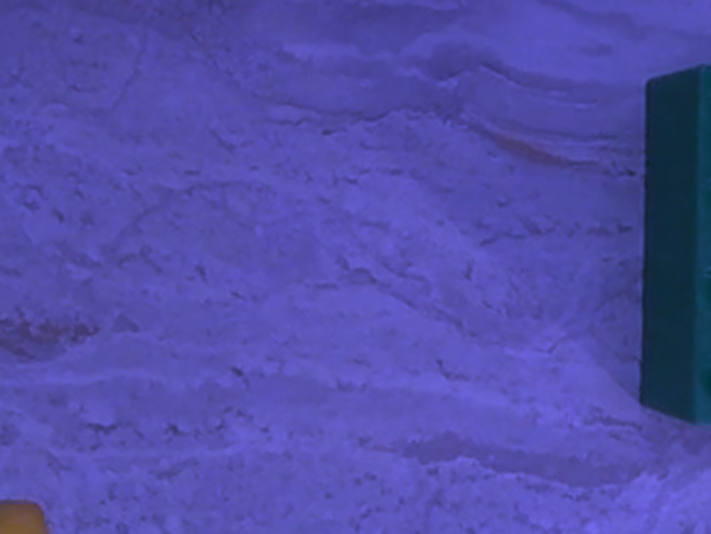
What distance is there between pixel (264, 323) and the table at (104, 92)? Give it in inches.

1.9 in

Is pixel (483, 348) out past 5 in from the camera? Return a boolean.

true

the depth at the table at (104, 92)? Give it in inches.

6.3 in

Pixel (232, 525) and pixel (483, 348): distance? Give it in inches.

2.1 in

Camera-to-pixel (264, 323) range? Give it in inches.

6.6 in

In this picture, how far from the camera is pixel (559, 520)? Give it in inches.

7.2 in

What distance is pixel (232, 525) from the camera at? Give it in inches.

6.7 in

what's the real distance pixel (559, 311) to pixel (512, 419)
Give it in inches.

0.9 in

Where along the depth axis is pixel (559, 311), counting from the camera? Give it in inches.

7.1 in

